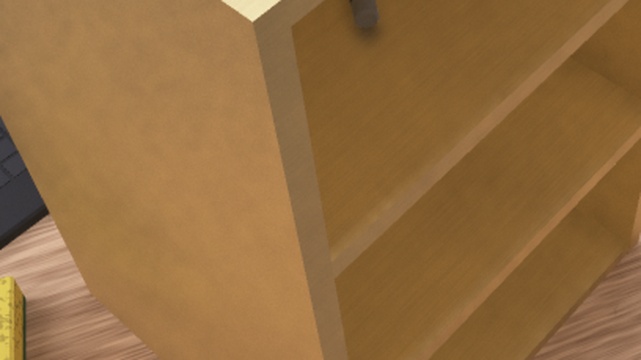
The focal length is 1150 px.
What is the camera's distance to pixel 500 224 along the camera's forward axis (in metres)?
0.601

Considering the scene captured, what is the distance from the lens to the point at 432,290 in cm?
58.2

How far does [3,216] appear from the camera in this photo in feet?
2.666

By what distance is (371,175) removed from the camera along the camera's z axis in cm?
45.3

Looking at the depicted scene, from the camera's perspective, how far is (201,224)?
47.7 centimetres
